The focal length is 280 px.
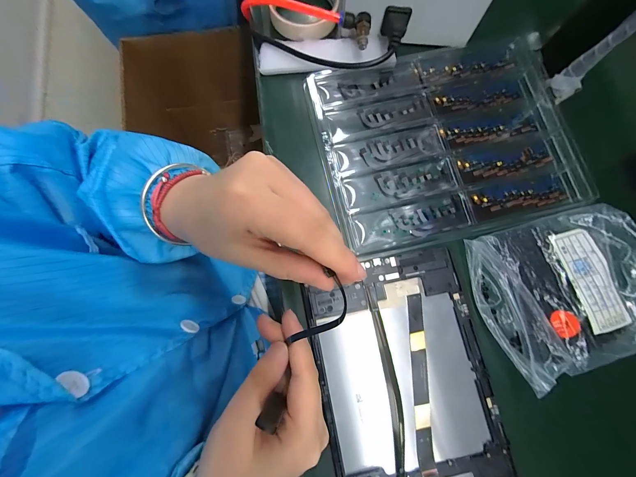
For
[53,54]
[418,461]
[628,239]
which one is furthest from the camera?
[53,54]

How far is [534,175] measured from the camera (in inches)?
12.27

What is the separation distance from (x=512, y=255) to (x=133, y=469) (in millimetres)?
367

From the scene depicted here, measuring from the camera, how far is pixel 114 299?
22.0 centimetres

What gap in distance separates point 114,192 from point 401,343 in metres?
0.264

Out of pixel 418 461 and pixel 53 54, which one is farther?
pixel 53 54

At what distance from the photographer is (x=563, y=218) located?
300mm

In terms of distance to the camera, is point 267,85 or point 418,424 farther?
point 267,85

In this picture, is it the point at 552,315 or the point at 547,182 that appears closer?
the point at 552,315

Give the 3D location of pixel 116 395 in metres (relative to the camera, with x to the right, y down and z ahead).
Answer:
(-0.141, 0.110, 0.197)

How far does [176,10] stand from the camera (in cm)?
55.2

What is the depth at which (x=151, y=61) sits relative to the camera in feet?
1.840

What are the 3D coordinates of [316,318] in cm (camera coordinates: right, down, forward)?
(-0.2, 7.5, 26.2)

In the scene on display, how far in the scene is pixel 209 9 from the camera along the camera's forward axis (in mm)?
568

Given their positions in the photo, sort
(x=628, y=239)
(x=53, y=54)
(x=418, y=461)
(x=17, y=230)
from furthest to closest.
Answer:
1. (x=53, y=54)
2. (x=628, y=239)
3. (x=418, y=461)
4. (x=17, y=230)

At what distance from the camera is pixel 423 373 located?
0.252 meters

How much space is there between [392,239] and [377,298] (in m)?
0.063

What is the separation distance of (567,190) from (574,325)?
147mm

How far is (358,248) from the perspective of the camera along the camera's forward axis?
0.279 meters

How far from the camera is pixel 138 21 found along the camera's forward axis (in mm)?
551

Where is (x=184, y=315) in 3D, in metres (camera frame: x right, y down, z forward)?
(-0.137, 0.079, 0.289)

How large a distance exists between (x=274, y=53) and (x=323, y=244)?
30.4 cm

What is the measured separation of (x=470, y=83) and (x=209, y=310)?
0.408 metres
